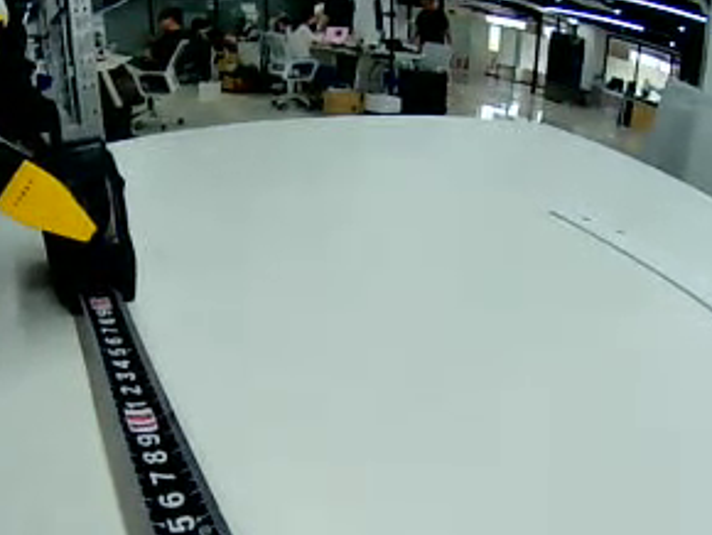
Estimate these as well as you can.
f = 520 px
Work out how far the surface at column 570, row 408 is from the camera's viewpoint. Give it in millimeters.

222 millimeters

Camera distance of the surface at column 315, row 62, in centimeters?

474.0 centimeters

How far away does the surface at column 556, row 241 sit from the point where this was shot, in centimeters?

41.4 centimeters

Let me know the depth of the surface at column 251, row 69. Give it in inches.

206.2 inches

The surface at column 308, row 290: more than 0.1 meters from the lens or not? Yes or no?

yes

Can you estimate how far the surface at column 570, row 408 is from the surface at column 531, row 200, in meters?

0.325 meters

